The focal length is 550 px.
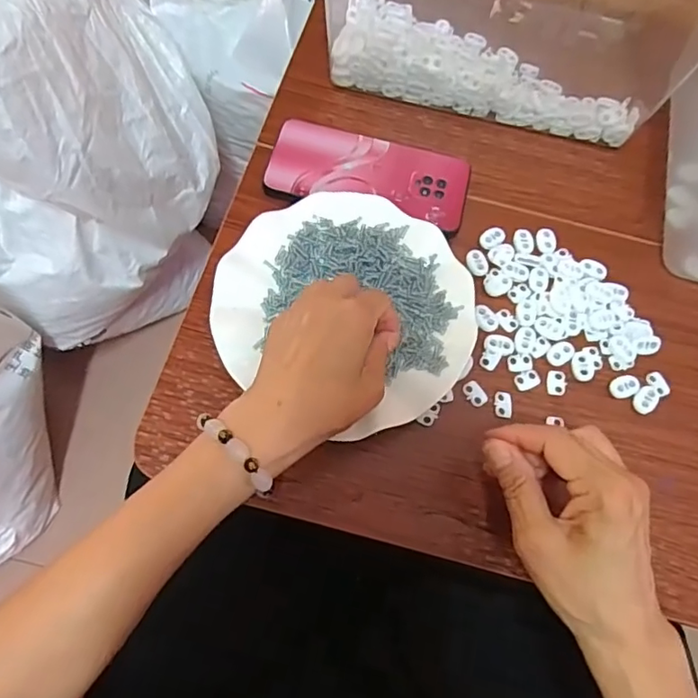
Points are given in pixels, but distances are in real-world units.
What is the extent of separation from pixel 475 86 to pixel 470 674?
498 millimetres

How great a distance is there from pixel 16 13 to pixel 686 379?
0.651 meters

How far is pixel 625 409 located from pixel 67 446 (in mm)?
810

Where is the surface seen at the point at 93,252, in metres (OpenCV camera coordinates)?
(-0.317, -0.120, 0.678)

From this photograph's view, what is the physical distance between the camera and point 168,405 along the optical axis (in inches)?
15.03

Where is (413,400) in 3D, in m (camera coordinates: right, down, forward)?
(0.044, 0.035, 0.373)

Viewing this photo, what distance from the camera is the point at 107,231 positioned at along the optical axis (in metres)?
0.664

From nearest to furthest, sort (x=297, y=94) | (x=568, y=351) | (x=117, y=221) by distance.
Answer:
(x=568, y=351)
(x=297, y=94)
(x=117, y=221)

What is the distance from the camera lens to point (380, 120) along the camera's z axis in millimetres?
495

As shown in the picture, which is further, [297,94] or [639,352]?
[297,94]

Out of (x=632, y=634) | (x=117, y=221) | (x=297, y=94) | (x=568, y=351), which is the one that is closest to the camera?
(x=632, y=634)

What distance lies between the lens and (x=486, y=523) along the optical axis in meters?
0.365

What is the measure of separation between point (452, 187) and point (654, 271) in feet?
0.579

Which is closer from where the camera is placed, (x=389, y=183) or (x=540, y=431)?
(x=540, y=431)

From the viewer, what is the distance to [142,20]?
2.128ft

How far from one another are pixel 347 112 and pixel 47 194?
1.130 feet

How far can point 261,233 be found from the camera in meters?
0.413

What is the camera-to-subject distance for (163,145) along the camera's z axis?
648mm

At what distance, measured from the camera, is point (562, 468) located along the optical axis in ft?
0.983

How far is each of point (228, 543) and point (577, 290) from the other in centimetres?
35.7

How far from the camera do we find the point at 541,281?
0.431 meters

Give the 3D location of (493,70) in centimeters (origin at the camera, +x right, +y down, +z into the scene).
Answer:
(12.5, -24.0, 47.3)

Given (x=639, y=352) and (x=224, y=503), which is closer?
(x=224, y=503)
